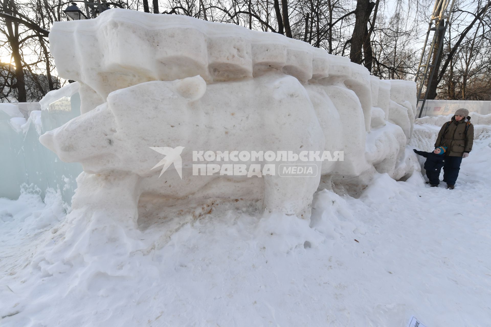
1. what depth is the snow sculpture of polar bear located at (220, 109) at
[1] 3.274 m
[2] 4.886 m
1
